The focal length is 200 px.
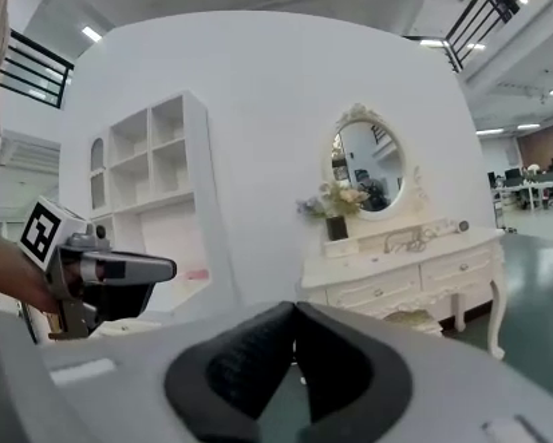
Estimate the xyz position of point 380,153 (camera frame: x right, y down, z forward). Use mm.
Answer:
(667, -433, 1146)

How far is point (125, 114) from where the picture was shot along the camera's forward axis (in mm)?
1430

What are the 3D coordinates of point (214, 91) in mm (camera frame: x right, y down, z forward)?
(-469, -935, 1287)

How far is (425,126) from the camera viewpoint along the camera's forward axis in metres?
1.036

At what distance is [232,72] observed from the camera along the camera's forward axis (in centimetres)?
125.2

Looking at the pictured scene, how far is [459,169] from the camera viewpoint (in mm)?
1018

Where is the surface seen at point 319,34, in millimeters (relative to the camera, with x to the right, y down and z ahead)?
(292, -1396, 1125)

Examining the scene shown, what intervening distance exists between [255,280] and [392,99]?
59.30 inches

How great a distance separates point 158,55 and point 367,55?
1.768m

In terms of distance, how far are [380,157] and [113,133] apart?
193.7 centimetres

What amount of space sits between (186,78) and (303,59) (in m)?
0.918

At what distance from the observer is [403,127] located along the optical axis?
1.060 m

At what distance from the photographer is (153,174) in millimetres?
1149

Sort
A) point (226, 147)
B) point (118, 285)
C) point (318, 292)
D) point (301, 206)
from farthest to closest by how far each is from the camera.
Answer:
point (226, 147) → point (301, 206) → point (318, 292) → point (118, 285)

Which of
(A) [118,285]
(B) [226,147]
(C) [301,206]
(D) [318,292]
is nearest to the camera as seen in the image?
(A) [118,285]

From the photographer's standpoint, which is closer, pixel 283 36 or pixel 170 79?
pixel 283 36

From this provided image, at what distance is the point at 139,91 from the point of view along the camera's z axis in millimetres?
1389

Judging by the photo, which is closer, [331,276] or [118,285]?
[118,285]

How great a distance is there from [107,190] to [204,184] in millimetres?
760

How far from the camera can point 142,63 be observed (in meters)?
1.376

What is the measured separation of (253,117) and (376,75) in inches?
35.53

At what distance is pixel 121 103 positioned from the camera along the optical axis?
1.419 meters

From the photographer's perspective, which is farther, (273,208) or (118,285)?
(273,208)
